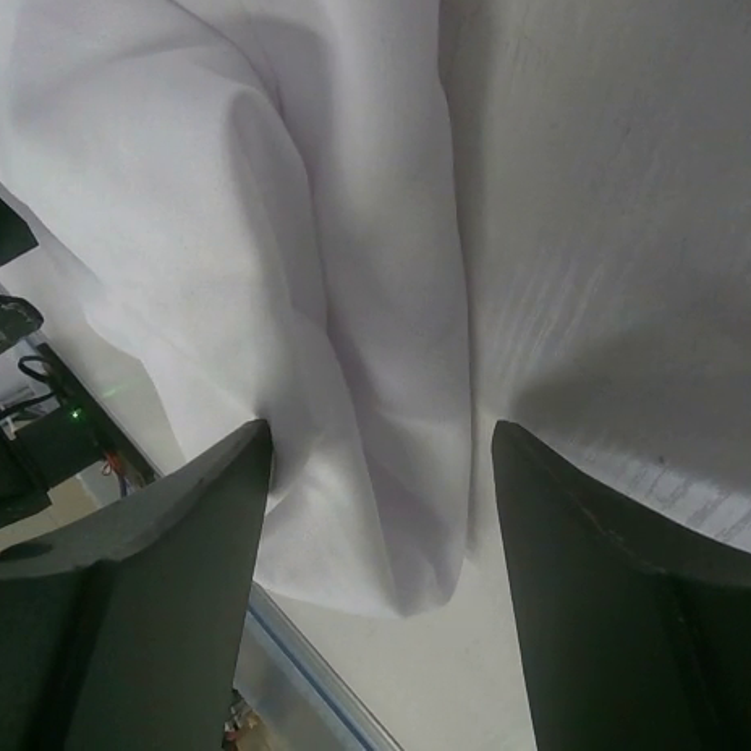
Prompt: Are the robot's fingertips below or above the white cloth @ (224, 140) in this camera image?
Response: below

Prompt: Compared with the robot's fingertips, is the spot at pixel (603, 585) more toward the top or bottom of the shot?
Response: bottom

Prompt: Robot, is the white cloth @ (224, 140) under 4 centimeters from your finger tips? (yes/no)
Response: no

